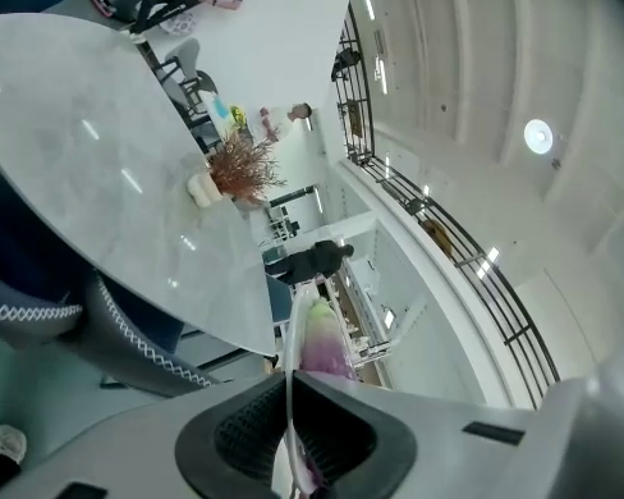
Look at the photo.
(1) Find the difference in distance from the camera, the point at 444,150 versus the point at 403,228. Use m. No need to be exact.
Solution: 1.8m
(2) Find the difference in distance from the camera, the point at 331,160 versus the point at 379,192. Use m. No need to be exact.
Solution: 1.2m
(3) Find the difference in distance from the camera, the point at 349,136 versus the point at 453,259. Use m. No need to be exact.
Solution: 2.3m
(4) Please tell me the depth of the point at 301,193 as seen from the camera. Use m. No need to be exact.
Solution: 6.6m
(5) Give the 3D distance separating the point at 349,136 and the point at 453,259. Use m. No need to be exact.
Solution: 4.3m
